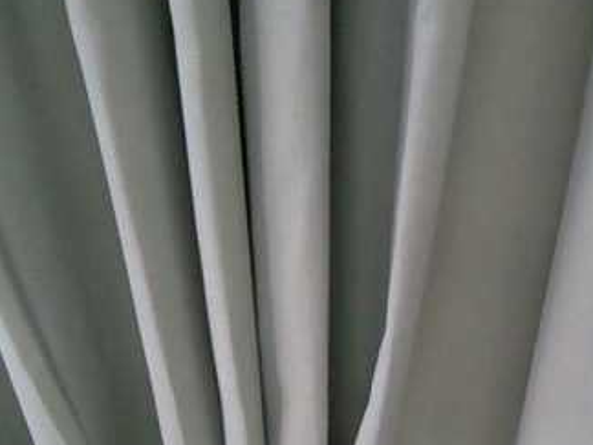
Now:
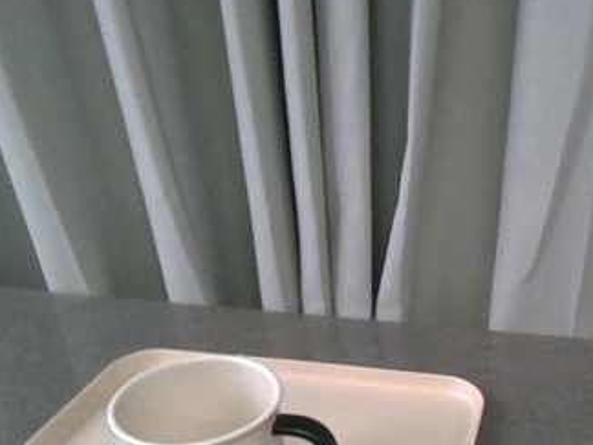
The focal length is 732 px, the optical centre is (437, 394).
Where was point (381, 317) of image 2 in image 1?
out of view
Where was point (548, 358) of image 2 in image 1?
out of view
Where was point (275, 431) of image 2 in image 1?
out of view
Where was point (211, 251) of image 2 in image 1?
[102, 424]
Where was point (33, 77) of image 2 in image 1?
out of view
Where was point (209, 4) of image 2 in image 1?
[83, 97]
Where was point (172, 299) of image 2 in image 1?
out of view
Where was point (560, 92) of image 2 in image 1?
out of view
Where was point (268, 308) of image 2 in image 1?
out of view
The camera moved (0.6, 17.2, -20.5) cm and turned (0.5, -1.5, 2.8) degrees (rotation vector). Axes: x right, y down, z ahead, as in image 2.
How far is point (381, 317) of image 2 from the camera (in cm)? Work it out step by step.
Match in image 1: out of view, so can't triangulate
Estimated depth ≈ 68.2 cm
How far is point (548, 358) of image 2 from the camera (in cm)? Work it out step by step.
Match in image 1: out of view, so can't triangulate
Estimated depth ≈ 62.5 cm
